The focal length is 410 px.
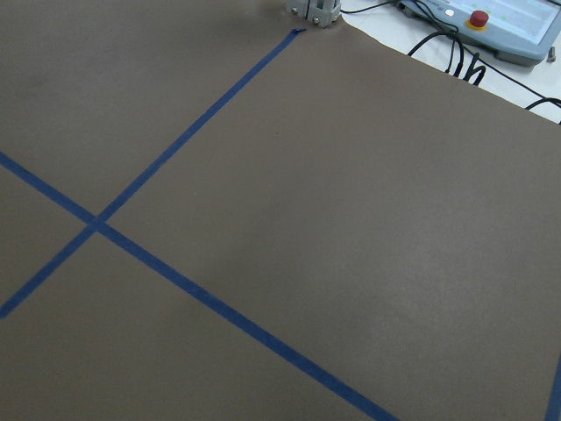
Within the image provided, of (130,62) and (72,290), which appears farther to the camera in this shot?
(130,62)

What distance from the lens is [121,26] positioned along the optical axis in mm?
501

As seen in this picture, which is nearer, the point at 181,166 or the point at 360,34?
the point at 181,166

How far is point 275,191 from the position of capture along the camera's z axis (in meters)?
0.39

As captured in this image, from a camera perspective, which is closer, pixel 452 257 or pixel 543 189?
pixel 452 257

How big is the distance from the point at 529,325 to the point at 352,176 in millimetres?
202

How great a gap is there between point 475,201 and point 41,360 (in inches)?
15.89

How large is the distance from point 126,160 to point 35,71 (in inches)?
6.71

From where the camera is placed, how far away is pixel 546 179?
0.43 m

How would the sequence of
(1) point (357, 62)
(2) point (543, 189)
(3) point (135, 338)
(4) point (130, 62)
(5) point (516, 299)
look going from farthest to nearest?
(1) point (357, 62), (4) point (130, 62), (2) point (543, 189), (5) point (516, 299), (3) point (135, 338)

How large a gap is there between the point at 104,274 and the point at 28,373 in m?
0.09

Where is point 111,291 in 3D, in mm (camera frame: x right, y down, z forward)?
(-137, 66, 326)

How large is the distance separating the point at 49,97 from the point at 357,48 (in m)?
0.36

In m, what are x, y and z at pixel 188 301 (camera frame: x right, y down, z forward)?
(-0.076, 0.074, 0.327)

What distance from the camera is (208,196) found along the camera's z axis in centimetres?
38.2

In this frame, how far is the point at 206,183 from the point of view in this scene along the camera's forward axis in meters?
0.39

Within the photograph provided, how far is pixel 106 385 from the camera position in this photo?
0.29 m

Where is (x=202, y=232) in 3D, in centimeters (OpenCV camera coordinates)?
(-7.0, 2.1, 36.1)

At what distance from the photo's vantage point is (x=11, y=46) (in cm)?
46.6

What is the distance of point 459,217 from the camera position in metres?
0.40

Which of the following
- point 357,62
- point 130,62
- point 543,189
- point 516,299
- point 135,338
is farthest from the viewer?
point 357,62

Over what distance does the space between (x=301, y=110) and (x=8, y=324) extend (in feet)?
1.11

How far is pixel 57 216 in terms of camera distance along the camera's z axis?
0.36 metres
